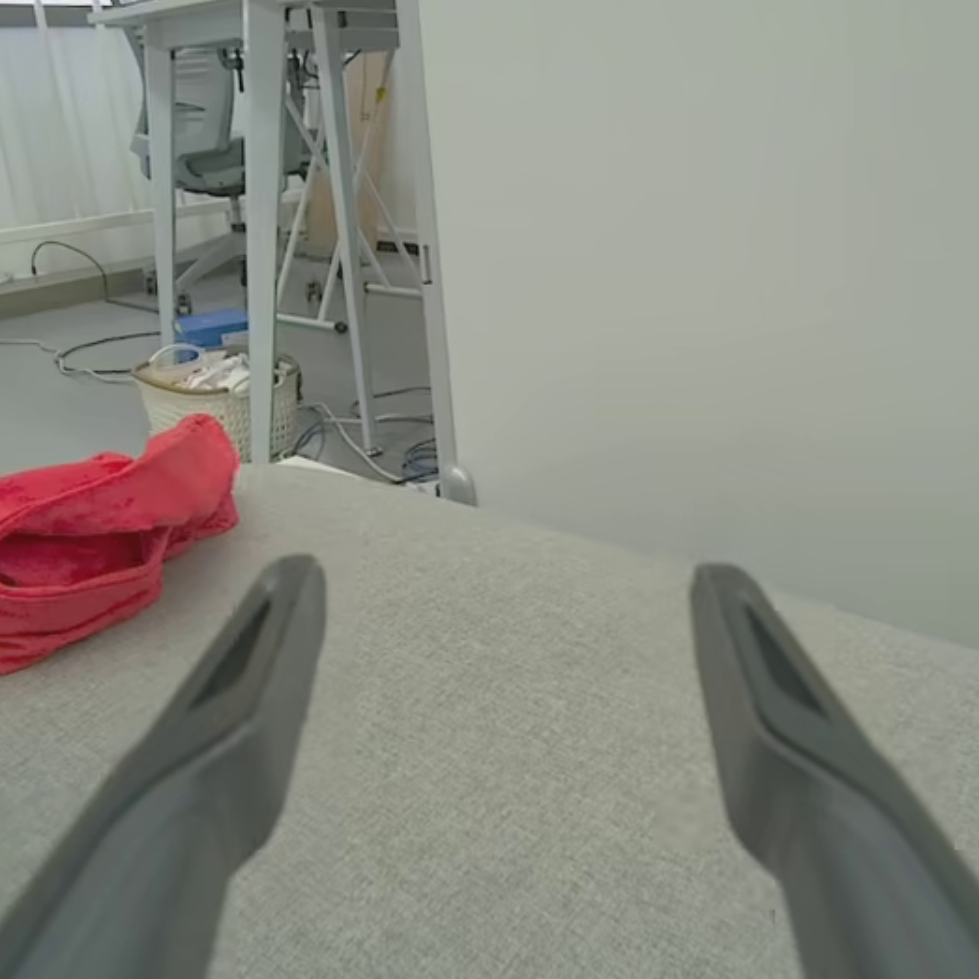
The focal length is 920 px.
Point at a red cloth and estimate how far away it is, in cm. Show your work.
Pixel: (30, 549)
Edge pixels: (4, 478), (51, 650)
Size in the image = √((51 - 4)² + (650 - 478)²) = 178 px
Physical size ≈ 7.7 cm
Depth = focal length × physical size / size in the image = 920 × 7.7 / 178 = 39.8 cm
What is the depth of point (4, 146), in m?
3.024
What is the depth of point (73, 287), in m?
3.218
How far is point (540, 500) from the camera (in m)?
0.852
